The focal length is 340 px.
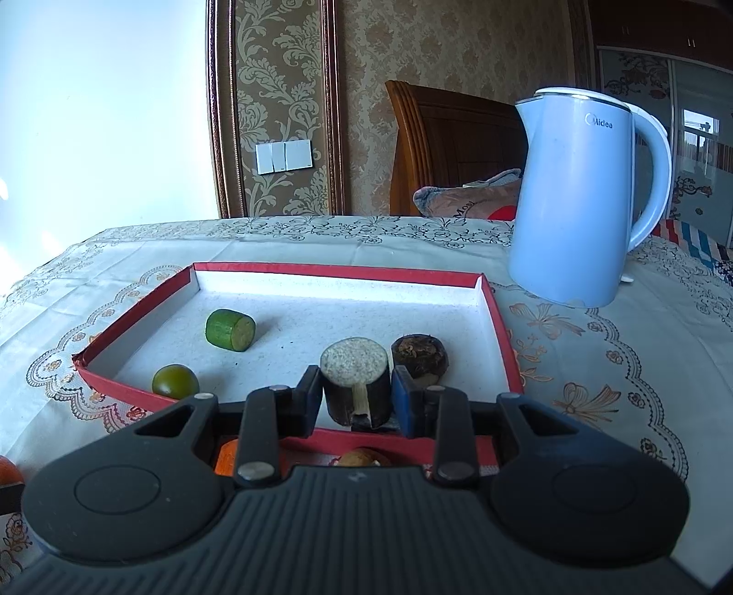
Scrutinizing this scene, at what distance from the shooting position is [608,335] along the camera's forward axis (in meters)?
0.265

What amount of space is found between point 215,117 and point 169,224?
34.3 centimetres

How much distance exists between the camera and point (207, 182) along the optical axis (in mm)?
874

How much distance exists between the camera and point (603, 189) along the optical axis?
10.74 inches

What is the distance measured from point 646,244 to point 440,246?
47.4cm

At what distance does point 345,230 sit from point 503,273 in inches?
10.59

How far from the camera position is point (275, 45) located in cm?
80.0

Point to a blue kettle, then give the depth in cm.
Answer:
(577, 197), 28.8 cm

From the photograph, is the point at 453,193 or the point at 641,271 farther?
the point at 453,193

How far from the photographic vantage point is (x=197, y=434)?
6.5cm

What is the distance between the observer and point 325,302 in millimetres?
337

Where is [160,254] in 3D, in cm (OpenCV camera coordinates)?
(-32.7, -5.8, 50.5)

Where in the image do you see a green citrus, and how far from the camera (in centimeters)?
(175, 381), 19.9 centimeters

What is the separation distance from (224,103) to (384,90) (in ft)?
1.995

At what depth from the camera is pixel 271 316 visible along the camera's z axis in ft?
1.056

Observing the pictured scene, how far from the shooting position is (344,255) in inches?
17.96

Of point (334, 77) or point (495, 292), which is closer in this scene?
point (495, 292)

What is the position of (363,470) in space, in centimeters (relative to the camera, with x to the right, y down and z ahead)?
(0.1, 3.3, 5.7)

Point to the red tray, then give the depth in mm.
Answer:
[339, 270], 338 mm
